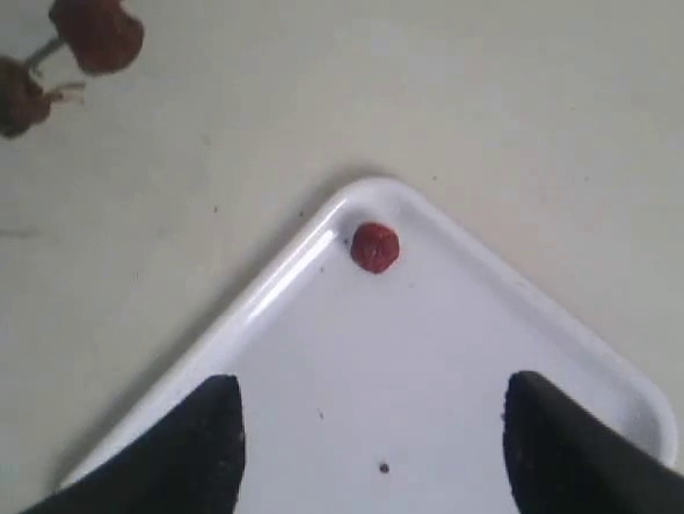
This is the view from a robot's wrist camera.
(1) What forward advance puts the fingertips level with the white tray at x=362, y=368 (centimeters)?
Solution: 14.1 centimeters
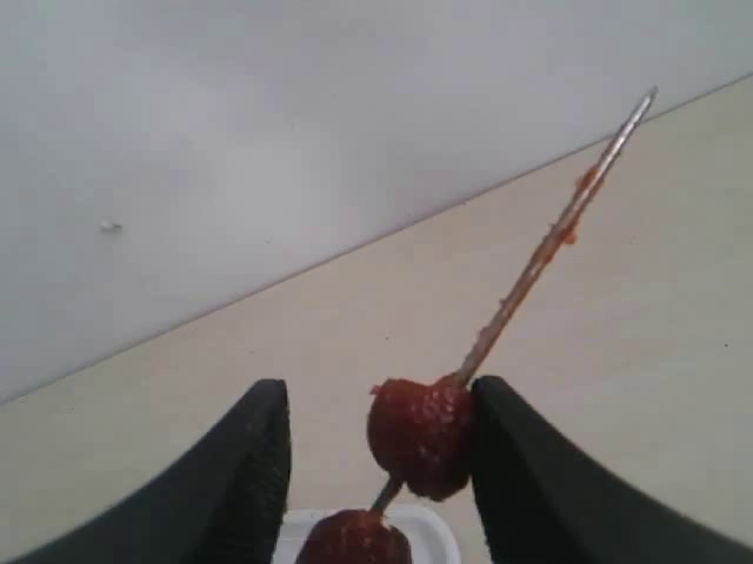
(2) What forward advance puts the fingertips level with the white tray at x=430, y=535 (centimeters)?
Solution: 13.5 centimeters
